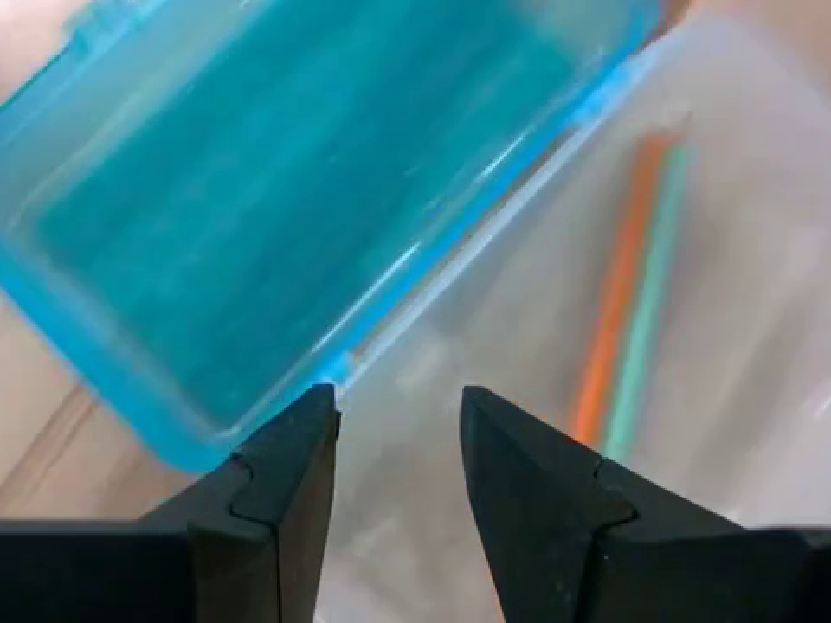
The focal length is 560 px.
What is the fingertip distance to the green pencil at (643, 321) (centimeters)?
13.6 centimeters
